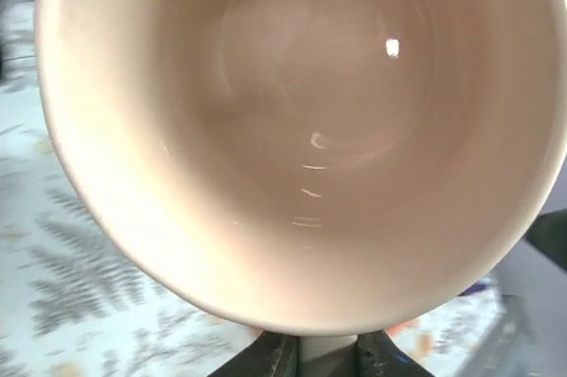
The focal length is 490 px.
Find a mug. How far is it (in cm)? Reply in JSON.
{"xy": [315, 140], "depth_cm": 12.7}
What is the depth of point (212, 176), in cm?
10.8
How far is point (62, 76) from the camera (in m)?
0.078
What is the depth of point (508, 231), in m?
0.090
